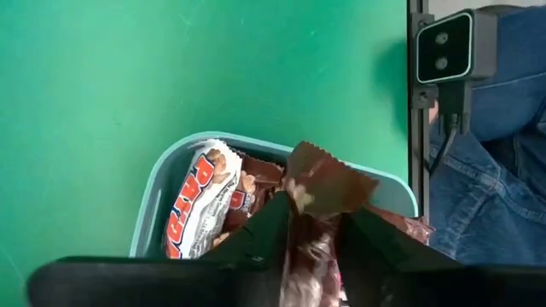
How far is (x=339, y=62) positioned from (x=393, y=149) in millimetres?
87

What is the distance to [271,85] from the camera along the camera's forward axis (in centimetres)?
19.9

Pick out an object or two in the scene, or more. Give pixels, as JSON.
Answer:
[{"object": "dark brown candy bar", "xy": [328, 181]}, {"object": "teal tray", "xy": [175, 174]}]

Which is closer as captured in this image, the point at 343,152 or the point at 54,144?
the point at 54,144

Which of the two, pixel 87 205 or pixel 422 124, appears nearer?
pixel 87 205

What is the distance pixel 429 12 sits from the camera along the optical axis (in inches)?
9.26

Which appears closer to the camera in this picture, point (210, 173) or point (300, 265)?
point (300, 265)

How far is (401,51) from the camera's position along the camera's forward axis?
0.231 meters

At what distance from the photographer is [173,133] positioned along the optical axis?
181 mm

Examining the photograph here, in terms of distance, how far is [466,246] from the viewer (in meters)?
0.280

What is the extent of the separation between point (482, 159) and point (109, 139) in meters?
0.334

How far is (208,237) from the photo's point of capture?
0.462 feet

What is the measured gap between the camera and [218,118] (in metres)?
0.189

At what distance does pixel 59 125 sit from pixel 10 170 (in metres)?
0.035

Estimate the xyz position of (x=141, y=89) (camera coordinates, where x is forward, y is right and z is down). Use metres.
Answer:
(0.173, -0.085, -0.042)

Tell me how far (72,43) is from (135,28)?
3.6 centimetres

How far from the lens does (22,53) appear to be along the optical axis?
0.154 meters

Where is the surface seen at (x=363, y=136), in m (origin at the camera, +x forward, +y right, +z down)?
(0.225, 0.071, -0.016)
